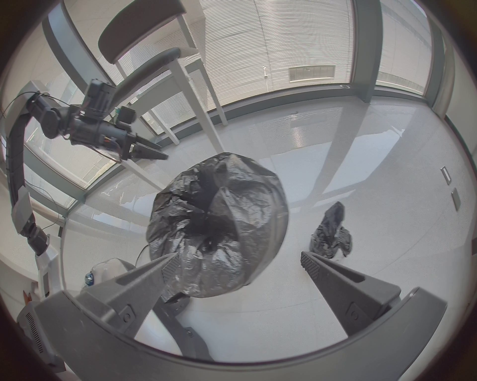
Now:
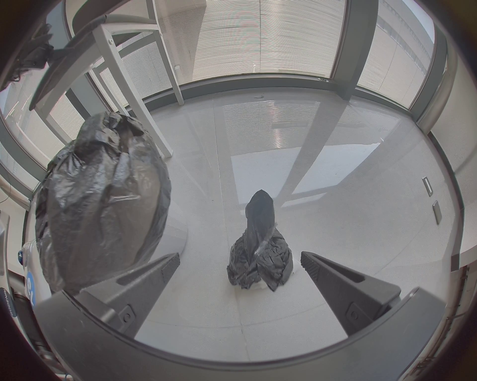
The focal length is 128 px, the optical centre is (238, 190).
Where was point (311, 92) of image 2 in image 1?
[336, 100]
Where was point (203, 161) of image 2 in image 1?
hidden
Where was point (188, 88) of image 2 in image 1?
[230, 109]
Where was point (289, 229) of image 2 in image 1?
hidden
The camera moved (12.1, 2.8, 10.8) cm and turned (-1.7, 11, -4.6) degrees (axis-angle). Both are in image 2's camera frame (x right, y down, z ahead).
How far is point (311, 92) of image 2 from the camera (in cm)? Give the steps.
In image 1: (336, 100)
Lens distortion: too large to triangulate
Depth: about 57.2 cm
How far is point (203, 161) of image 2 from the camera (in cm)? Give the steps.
In image 1: hidden, so can't triangulate
Depth: about 38.1 cm
